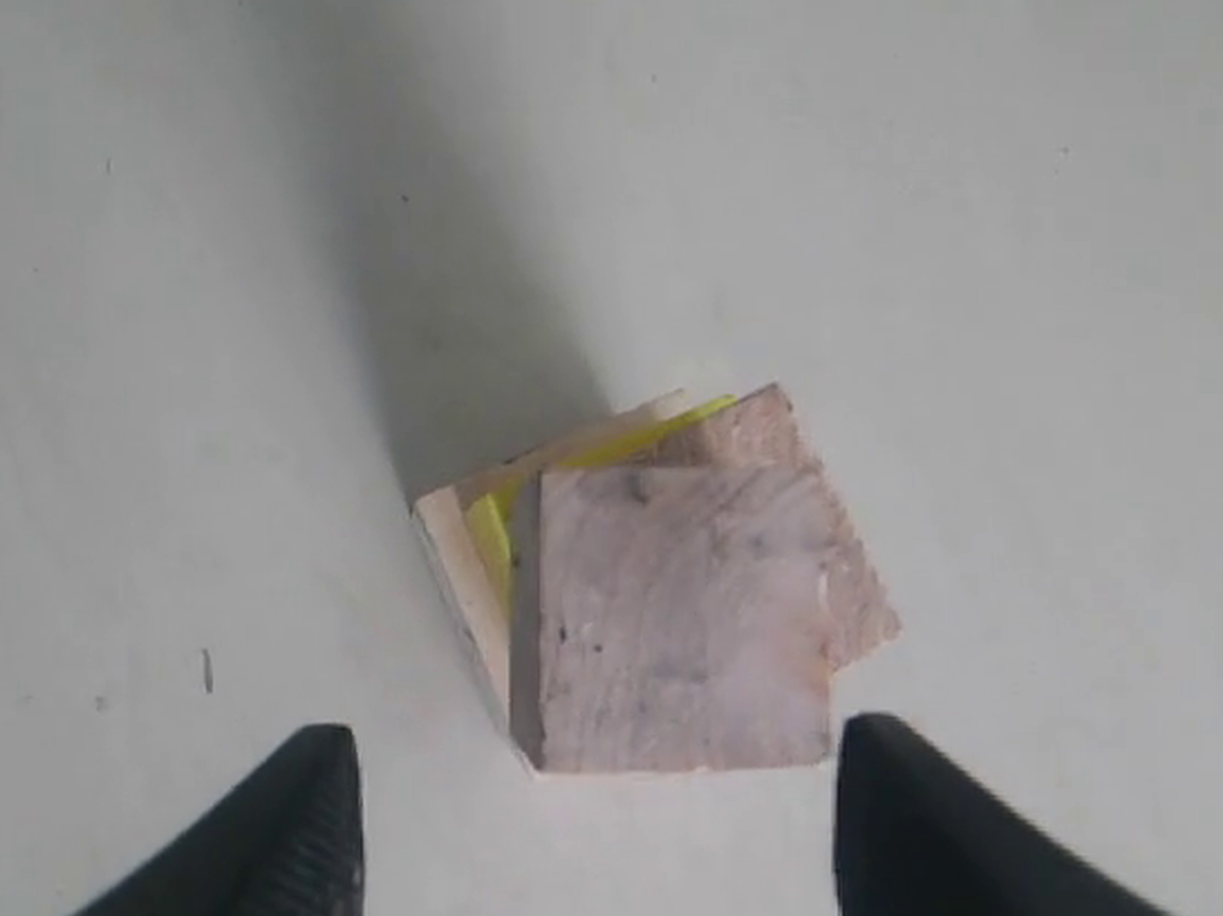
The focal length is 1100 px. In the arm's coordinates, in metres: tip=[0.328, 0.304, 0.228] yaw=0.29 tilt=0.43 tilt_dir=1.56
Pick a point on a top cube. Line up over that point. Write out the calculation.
Top cube: at (679, 617)
Spot straight below the gripper: (573, 766)
Error right in the picture ≈ 0.014 m
Error up in the picture ≈ 0.019 m
Picture right, in the arm's axes = (cos(yaw), sin(yaw)) = (cos(0.29), sin(0.29)) = (0.958, 0.286)
Picture up, in the arm's axes = (-sin(yaw), cos(yaw)) = (-0.286, 0.958)
Move = error right * picture right + error up * picture up = 0.014 * (0.958, 0.286) + 0.019 * (-0.286, 0.958) = (0.008, 0.022) m
Goal = tip + move = (0.328, 0.304) + (0.008, 0.022) = (0.336, 0.326) m
Distance to move = sqrt(0.008^2 + 0.022^2) = 0.023 m
Already lined up (within 0.02 m)? 0.023 >= 0.02, so no
